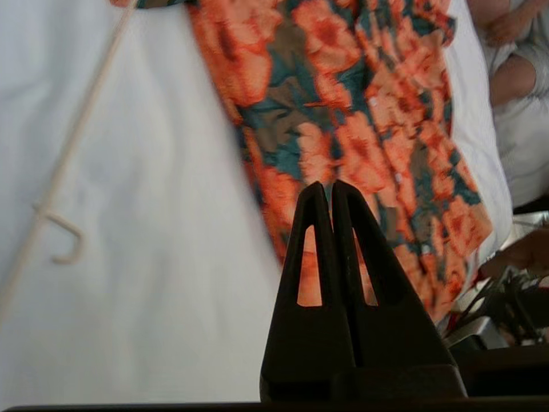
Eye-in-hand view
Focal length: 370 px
What's the range from the camera to the person located at (535, 74) in mm?
1275
distance camera point (517, 349)
I need it in mm.
428
From this vantage point, how far off is point (98, 170) in mm?
237
